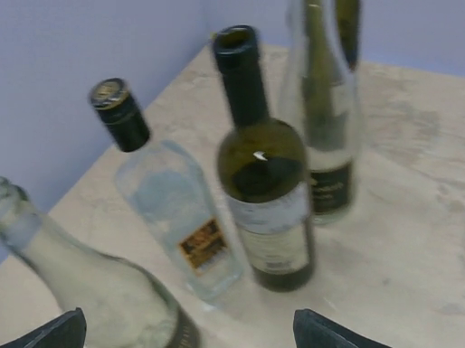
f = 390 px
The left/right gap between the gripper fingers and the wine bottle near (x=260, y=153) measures 0.052 meters to the right.
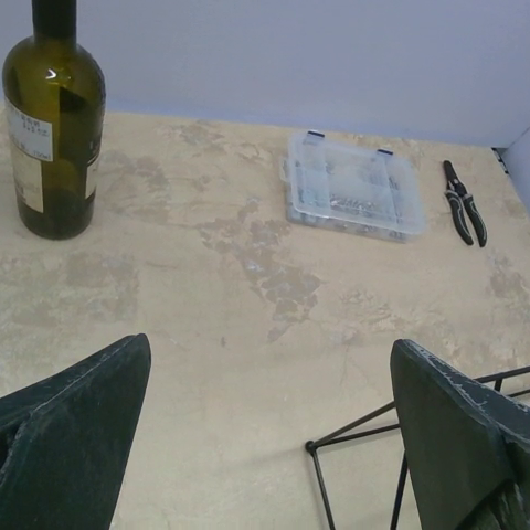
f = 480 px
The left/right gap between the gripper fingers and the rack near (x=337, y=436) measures 0.055 meters to the right.
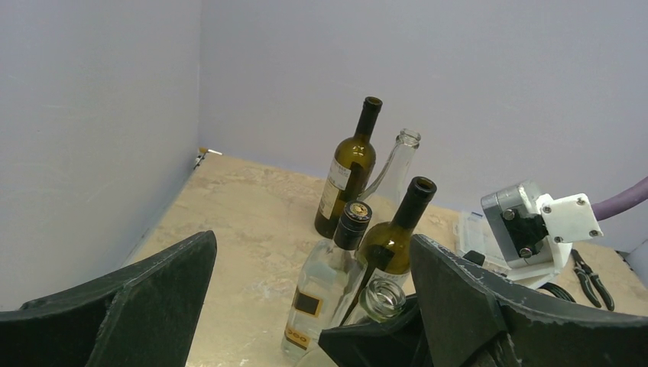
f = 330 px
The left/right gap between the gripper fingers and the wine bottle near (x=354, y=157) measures 0.052 meters to the right.
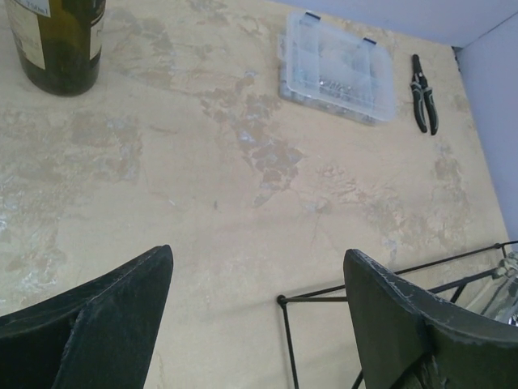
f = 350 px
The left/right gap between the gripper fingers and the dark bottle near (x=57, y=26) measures 0.170 meters to the left.
